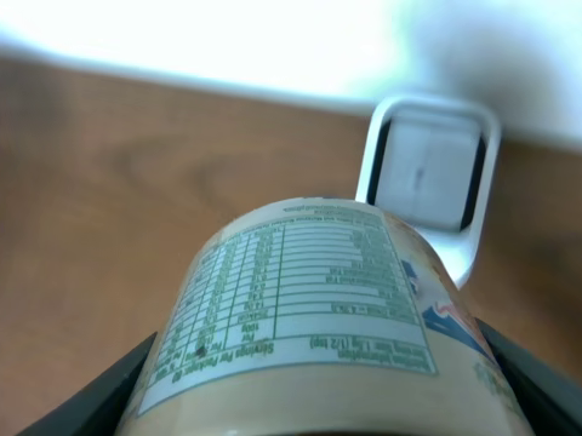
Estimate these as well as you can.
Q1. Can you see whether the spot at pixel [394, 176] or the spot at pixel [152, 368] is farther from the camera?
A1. the spot at pixel [394, 176]

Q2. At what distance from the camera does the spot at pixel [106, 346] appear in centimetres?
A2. Maybe 33 centimeters.

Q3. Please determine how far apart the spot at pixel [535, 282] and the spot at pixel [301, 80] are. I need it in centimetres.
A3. ~26 centimeters

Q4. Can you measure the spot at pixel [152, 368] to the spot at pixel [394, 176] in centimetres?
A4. The distance is about 22 centimeters.

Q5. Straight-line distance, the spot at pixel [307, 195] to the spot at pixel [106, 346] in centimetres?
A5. It comes to 21 centimeters.

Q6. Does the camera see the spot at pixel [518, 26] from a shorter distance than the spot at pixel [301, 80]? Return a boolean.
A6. true

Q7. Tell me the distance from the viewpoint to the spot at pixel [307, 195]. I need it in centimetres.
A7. 36 centimeters, roughly.

